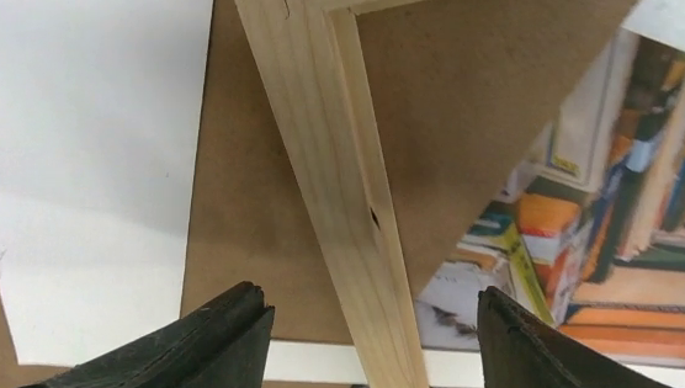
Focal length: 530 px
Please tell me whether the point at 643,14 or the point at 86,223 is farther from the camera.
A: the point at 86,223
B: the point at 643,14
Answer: A
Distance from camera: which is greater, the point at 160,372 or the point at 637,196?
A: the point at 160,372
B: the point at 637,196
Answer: B
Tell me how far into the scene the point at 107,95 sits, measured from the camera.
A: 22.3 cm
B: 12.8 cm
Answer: B
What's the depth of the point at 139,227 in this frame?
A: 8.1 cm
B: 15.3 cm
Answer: B
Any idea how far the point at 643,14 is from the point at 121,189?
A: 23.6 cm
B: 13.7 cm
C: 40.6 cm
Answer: B
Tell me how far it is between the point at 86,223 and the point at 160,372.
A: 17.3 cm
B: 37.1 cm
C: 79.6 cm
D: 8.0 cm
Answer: D
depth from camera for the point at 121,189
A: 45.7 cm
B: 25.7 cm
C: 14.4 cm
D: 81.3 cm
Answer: C
